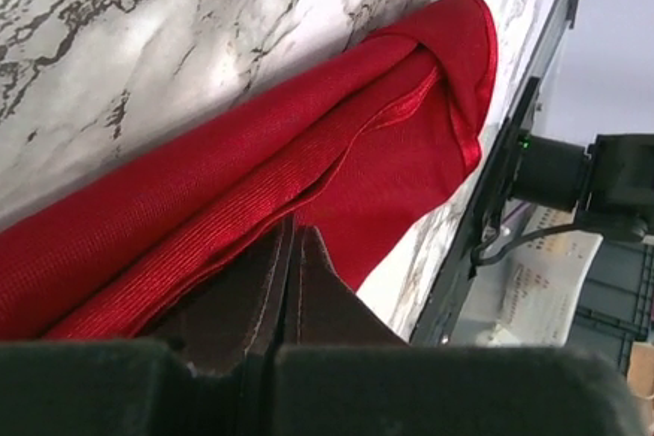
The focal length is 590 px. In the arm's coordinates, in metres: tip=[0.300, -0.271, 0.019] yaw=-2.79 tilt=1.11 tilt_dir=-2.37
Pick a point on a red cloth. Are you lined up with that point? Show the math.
Red cloth: pixel (341, 118)
Going straight down, the gripper lands at: (267, 228)
Offset right in the image ≈ 0.015 m
Offset up in the image ≈ 0.029 m
Image right, in the arm's axes = (cos(yaw), sin(yaw)) = (cos(-2.79), sin(-2.79)) = (-0.939, -0.344)
Image up, in the arm's axes = (-sin(yaw), cos(yaw)) = (0.344, -0.939)
Move = offset right · image right + offset up · image up = 0.015 · (-0.939, -0.344) + 0.029 · (0.344, -0.939) = (-0.004, -0.032) m
Target = tip + move = (0.300, -0.271) + (-0.004, -0.032) = (0.296, -0.303) m
Distance to move = √((-0.004)² + (-0.032)²) = 0.032 m
Lined up (within 0.02 m)? 0.032 ≥ 0.02, so no
